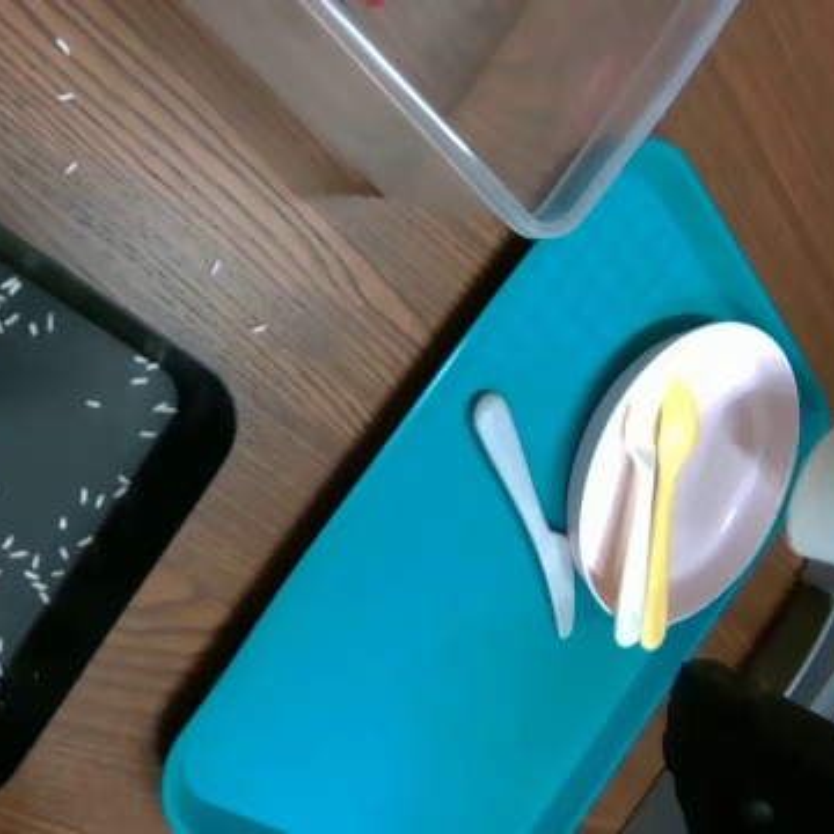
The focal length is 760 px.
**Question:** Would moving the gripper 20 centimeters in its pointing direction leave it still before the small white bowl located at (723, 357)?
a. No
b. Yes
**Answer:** b.

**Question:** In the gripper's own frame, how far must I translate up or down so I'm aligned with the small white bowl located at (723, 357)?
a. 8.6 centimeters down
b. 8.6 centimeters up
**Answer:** a.

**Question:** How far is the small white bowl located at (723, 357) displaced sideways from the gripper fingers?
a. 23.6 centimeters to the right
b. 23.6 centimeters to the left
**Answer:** a.

